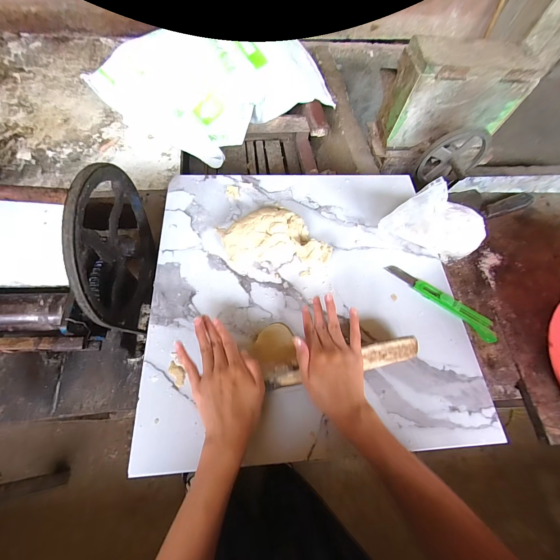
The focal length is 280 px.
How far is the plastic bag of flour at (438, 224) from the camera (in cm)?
46.8
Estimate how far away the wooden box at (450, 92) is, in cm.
81.9
